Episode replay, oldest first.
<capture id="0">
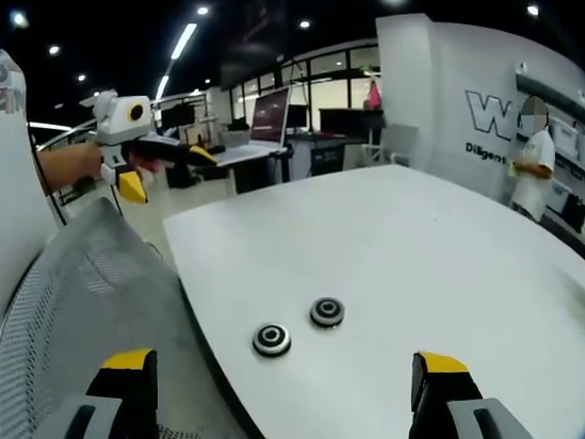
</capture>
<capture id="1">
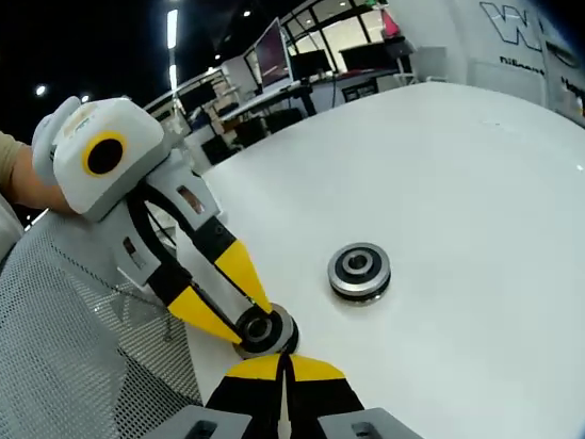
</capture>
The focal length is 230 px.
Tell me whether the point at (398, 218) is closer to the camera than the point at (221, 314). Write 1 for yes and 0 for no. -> 0
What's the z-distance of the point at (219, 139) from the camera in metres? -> 3.29 m, roughly.
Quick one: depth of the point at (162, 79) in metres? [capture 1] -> The point at (162, 79) sits about 3.25 m away.
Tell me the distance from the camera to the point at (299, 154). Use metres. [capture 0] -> It's 2.08 m away.
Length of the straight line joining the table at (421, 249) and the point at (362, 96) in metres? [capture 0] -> That's roughly 3.21 m.
